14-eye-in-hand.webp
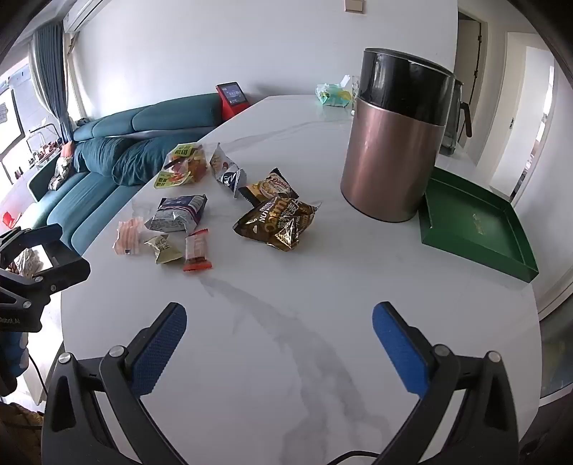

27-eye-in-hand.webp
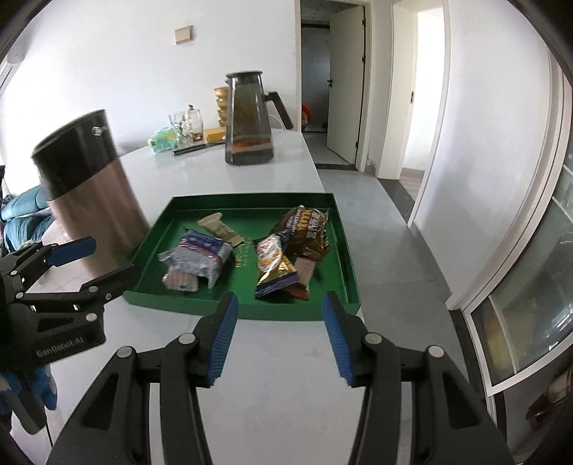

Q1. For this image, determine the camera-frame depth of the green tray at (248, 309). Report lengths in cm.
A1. Its depth is about 22.3 centimetres.

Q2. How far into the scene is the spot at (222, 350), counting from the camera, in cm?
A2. Estimated at 7.9 centimetres.

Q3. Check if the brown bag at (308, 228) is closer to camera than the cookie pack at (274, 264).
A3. No.

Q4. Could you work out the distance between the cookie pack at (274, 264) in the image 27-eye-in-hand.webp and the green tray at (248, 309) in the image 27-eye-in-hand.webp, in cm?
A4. My estimate is 5.9 centimetres.

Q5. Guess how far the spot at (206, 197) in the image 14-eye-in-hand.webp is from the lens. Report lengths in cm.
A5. 35.5 centimetres from the camera.

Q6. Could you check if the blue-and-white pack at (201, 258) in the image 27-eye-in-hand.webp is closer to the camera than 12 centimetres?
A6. No.

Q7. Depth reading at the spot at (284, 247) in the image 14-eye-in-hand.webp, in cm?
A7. Maybe 26.2 centimetres.

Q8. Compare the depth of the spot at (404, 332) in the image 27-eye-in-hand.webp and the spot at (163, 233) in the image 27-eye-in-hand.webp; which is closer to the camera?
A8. That's the spot at (163, 233) in the image 27-eye-in-hand.webp.

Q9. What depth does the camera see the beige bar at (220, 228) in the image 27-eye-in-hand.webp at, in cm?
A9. The beige bar at (220, 228) in the image 27-eye-in-hand.webp sits about 31.1 centimetres away.

